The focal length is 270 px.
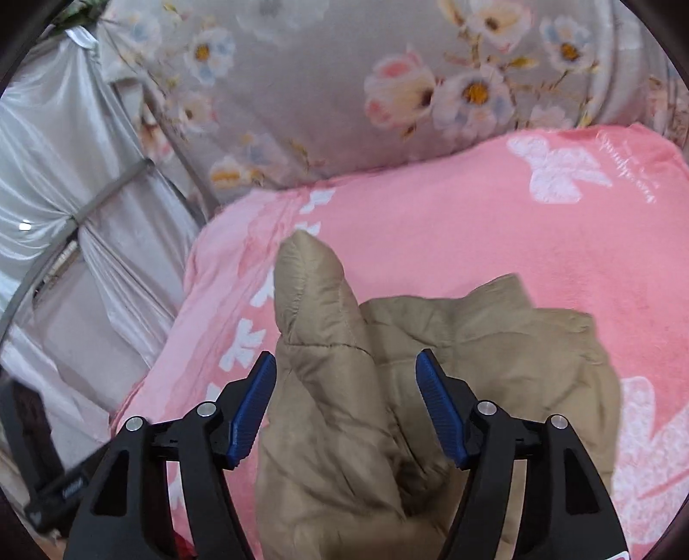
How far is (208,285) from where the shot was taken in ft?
2.259

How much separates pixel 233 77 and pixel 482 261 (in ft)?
2.232

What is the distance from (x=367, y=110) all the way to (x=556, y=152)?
0.453 meters

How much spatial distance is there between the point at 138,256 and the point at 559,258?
3.114ft

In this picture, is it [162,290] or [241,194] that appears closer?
[162,290]

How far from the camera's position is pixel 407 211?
507mm

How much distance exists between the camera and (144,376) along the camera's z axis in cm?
54.5

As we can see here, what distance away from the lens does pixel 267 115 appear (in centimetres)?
55.5

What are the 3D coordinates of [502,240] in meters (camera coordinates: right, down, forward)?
(0.237, -0.075, 0.353)

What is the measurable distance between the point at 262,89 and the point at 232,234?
0.408m

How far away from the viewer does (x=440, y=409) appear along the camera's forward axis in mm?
82

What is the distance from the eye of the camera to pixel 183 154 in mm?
646

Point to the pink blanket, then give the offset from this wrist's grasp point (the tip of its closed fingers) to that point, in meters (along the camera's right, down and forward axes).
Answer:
[473, 241], offset (0.197, -0.112, 0.250)

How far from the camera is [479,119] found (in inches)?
19.21

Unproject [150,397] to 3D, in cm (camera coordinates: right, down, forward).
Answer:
(-46.9, 25.8, 47.2)

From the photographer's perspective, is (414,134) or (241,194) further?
(241,194)

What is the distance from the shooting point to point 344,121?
0.544 m

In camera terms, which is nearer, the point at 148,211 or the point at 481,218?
the point at 481,218

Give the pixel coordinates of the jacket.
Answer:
[387, 387]
